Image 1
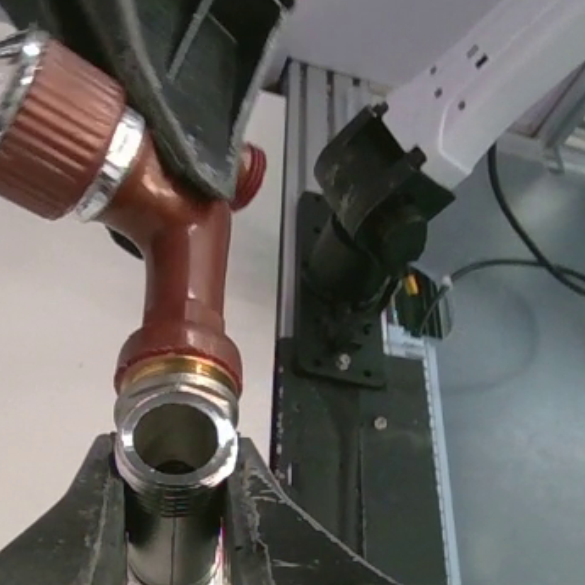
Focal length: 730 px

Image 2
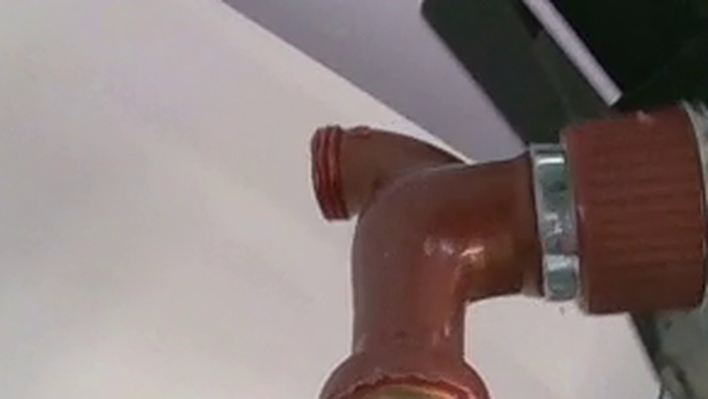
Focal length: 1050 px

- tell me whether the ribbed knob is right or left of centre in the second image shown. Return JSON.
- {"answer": "right"}
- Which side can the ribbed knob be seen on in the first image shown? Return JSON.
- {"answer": "left"}
